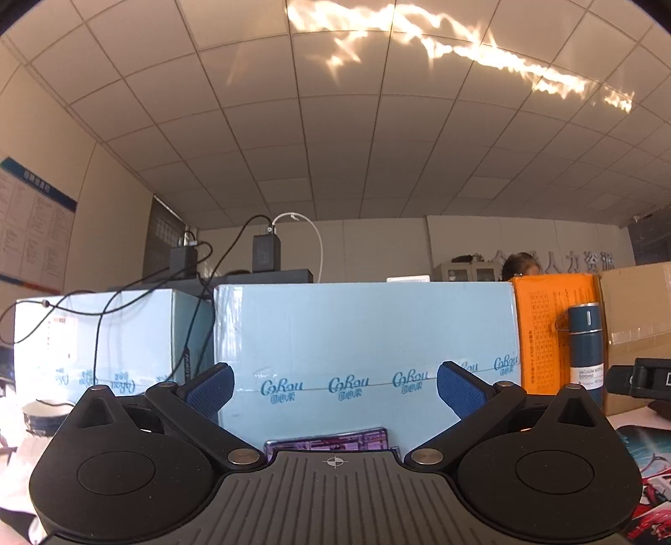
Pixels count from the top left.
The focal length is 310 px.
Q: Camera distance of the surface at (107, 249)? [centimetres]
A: approx. 235.7 centimetres
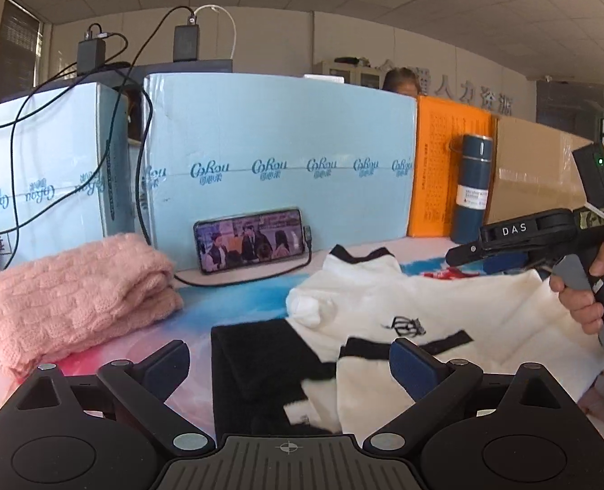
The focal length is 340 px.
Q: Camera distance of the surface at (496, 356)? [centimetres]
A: approx. 27.5 centimetres
